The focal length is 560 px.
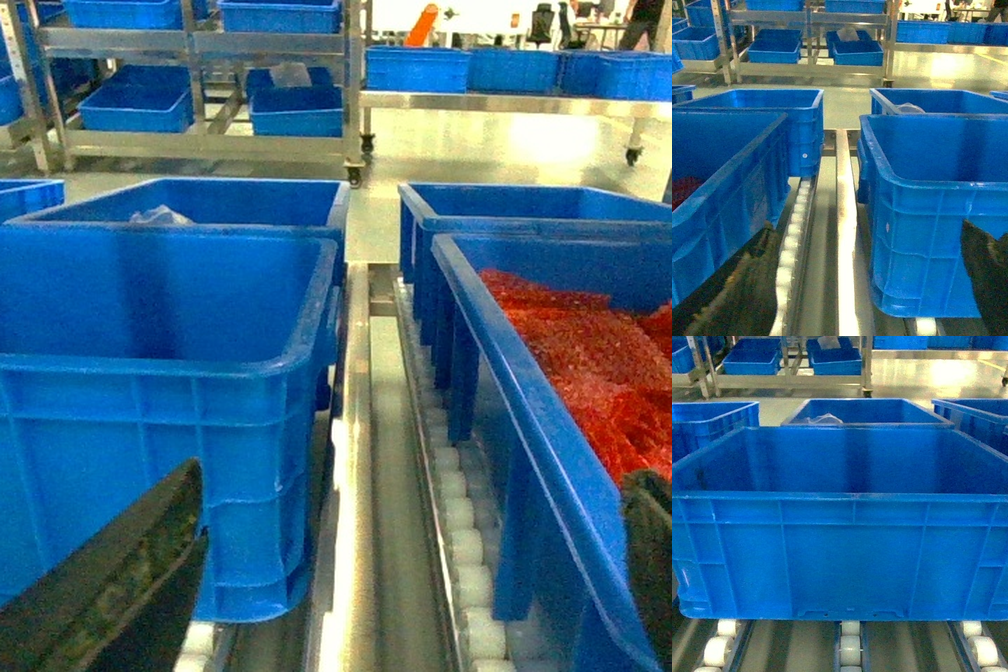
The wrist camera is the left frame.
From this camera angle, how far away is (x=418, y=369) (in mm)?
640

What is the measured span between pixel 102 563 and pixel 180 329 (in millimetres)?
547

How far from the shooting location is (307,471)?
13.22 inches

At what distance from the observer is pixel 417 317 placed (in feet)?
2.487

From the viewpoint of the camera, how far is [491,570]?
0.369 meters

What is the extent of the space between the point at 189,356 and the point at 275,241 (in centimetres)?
15.8

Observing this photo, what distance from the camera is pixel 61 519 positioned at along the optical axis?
29.9cm

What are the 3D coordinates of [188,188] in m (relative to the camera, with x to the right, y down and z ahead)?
(-0.262, -0.264, 1.020)

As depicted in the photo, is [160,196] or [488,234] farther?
[160,196]

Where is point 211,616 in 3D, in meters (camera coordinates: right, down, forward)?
(-0.070, 0.159, 0.316)

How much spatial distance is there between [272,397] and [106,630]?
0.204 metres

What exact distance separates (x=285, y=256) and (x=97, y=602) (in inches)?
20.29

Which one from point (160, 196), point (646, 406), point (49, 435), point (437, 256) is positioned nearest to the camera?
point (49, 435)

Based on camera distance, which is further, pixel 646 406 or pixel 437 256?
pixel 437 256

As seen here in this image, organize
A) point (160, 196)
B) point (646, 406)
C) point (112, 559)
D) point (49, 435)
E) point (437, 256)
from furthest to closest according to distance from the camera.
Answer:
point (160, 196)
point (437, 256)
point (646, 406)
point (49, 435)
point (112, 559)

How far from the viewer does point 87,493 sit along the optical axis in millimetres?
292

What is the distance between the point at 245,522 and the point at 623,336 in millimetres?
351

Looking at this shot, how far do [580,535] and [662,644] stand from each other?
8.8 cm

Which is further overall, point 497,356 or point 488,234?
point 488,234

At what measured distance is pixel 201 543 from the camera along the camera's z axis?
0.306ft

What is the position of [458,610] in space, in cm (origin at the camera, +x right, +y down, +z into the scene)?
(7.6, 17.1, 34.2)

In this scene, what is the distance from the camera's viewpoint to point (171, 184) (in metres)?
1.018

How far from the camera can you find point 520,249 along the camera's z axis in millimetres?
570
